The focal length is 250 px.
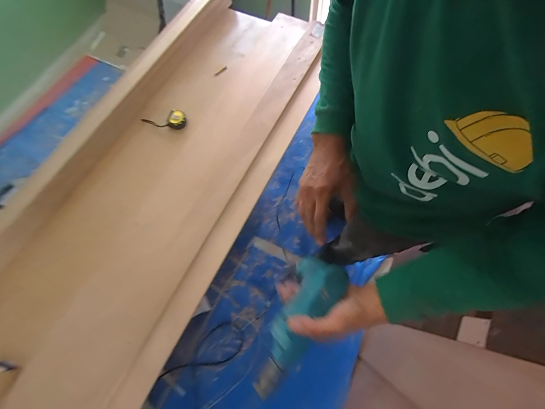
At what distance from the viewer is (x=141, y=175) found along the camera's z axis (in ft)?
2.93

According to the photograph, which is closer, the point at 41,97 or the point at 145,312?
the point at 145,312

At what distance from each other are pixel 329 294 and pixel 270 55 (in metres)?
1.04

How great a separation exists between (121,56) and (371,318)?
2685 millimetres

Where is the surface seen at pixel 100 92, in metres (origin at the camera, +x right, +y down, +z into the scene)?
(-1.385, -0.898, 1.985)

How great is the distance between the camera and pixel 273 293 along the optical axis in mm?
1332

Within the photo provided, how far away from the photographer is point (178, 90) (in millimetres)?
1021

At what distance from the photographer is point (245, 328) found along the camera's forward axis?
1281 mm

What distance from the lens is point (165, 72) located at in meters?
1.03

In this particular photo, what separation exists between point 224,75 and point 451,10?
1.06 metres

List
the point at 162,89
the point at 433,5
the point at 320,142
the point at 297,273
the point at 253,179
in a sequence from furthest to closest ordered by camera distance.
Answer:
the point at 162,89
the point at 253,179
the point at 297,273
the point at 320,142
the point at 433,5

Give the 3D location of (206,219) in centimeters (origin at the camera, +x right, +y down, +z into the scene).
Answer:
(-21.3, 5.0, 79.6)

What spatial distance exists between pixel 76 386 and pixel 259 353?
2.560ft

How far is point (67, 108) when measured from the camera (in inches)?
70.77

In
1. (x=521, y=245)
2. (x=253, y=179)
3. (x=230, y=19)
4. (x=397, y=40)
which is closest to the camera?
(x=397, y=40)

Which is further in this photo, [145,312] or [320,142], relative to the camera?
[145,312]

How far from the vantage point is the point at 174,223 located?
0.77 metres

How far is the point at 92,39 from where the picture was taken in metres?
2.00

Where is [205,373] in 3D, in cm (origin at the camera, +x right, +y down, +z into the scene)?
(-33.5, 84.4, 123.4)

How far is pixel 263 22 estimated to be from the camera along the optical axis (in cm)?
114.7

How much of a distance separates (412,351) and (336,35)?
81.4cm

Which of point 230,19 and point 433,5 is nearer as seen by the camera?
point 433,5

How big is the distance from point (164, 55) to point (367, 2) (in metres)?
1.04
